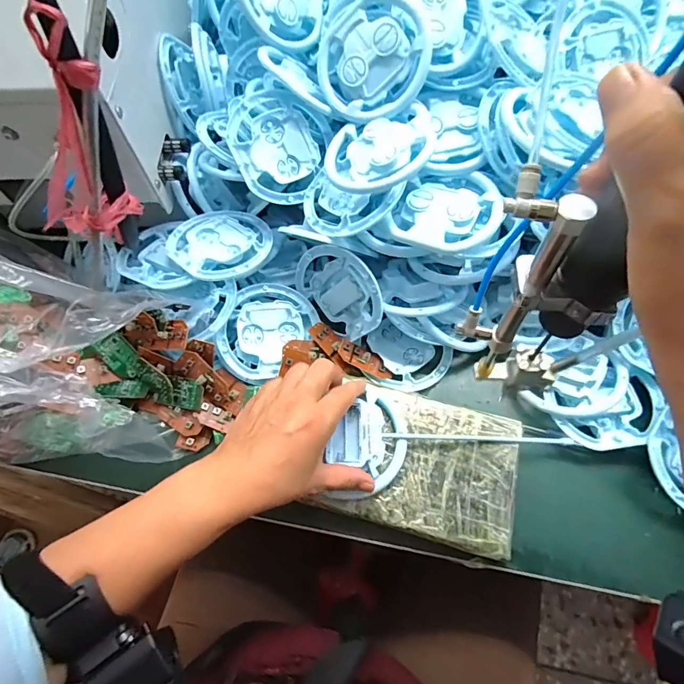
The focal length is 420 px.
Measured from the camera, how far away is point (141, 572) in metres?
0.266

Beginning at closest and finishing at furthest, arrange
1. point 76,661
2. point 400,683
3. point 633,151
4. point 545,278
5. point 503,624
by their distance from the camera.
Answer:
point 633,151 < point 545,278 < point 76,661 < point 400,683 < point 503,624

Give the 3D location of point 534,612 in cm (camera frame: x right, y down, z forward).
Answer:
(20.7, 29.0, 45.3)

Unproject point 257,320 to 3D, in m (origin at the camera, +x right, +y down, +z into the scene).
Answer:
(-0.087, -0.022, 0.437)

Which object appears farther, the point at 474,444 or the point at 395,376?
the point at 395,376

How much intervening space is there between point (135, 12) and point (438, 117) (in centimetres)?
29.6

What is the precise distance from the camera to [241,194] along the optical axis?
49.5 cm

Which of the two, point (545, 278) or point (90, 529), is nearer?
point (545, 278)

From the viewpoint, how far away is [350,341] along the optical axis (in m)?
0.446

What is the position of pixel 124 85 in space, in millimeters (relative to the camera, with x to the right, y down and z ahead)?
(-188, -222, 365)

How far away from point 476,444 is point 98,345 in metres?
0.381

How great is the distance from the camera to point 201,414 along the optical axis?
1.339 feet

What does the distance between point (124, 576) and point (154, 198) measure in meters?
0.340

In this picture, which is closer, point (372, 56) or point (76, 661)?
point (76, 661)

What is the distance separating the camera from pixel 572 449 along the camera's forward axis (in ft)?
1.325

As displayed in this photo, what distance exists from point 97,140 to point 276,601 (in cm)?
72.5

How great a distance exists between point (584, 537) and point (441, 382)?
0.597 feet

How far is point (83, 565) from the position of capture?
26.0 centimetres

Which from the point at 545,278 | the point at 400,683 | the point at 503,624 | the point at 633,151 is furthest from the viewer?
the point at 503,624

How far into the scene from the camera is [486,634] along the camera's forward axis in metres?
0.448

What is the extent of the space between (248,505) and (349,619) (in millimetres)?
258

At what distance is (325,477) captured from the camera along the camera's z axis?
329 millimetres

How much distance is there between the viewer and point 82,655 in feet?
0.834
